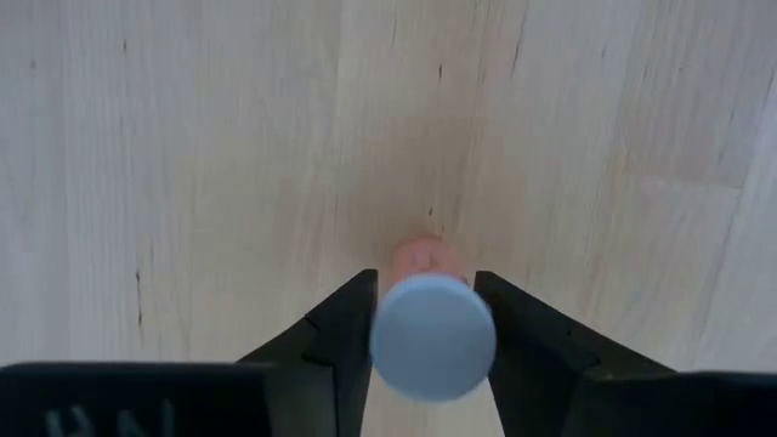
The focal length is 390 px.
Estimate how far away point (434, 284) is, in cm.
7.8
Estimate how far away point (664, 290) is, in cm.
13.8
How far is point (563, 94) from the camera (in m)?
0.127
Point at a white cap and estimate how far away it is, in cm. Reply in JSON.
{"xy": [432, 335], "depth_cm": 7.8}
